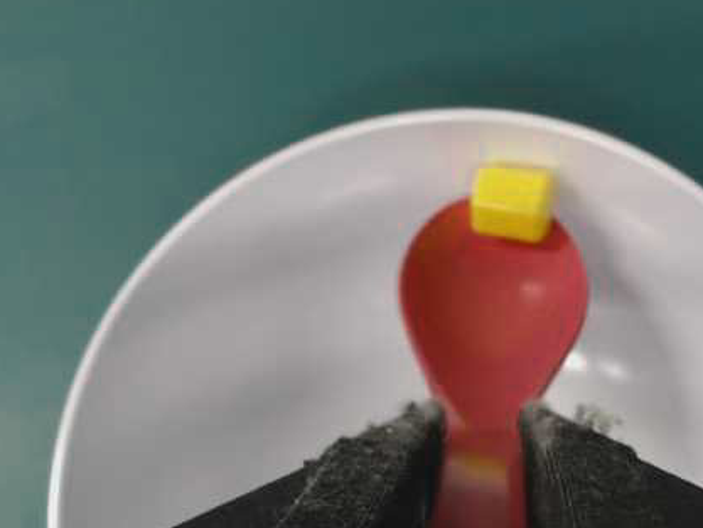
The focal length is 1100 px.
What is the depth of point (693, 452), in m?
0.243
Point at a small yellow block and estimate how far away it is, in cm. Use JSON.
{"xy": [511, 194], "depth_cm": 19.7}
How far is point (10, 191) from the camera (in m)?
0.304
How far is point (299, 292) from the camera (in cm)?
24.9
